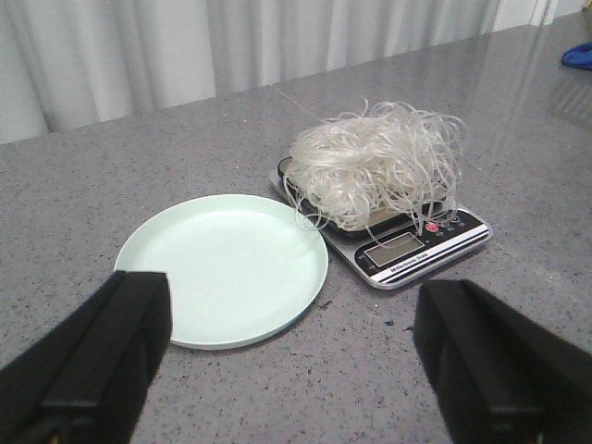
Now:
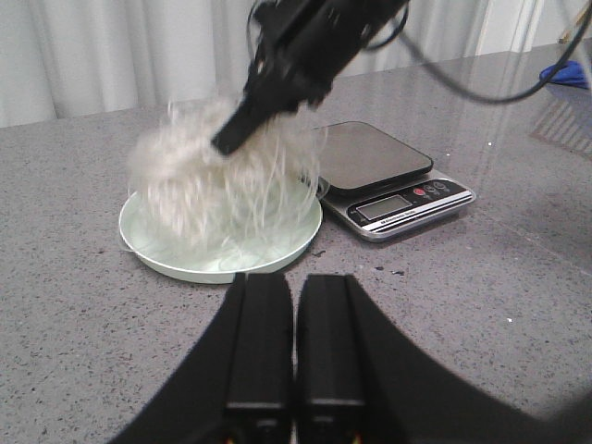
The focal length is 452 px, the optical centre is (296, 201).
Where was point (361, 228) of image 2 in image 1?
[369, 278]
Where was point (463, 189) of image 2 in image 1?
[479, 222]
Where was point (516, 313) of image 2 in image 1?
hidden
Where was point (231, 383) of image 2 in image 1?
on the gripper
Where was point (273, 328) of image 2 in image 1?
on the gripper
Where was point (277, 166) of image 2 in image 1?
moved
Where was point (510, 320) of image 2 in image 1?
hidden
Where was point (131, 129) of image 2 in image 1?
[127, 142]
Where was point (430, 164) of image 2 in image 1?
[443, 193]
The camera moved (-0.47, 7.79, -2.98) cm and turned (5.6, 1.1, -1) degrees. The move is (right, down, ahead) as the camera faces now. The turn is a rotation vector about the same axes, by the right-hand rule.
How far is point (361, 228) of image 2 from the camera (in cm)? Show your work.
Same point in image 1: (369, 278)
Lens distortion: small
Without the rotation = (369, 278) rotated by (-5.6, -1.1, 1) degrees = (360, 325)
Parallax in y = 325 - 228 = 97 px
Pixels from centre = 325 - 201 = 124 px
Depth = (focal length · move down - pixels from centre · move ahead) / parallax = (452 · 7.79 - 124 · (-2.98)) / 97 = (3521.08 - (-369.52)) / 97 = 3890.6 / 97 = 40.1 cm
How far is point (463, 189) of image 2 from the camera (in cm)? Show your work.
Same point in image 1: (479, 222)
Lens distortion: small
Without the rotation = (479, 222) rotated by (-5.6, -1.1, 1) degrees = (470, 269)
Parallax in y = 269 - 189 = 80 px
Pixels from centre = 269 - 201 = 68 px
Depth = (focal length · move down - pixels from centre · move ahead) / parallax = (452 · 7.79 - 68 · (-2.98)) / 80 = (3521.08 - (-202.64)) / 80 = 3723.72 / 80 = 46.5 cm
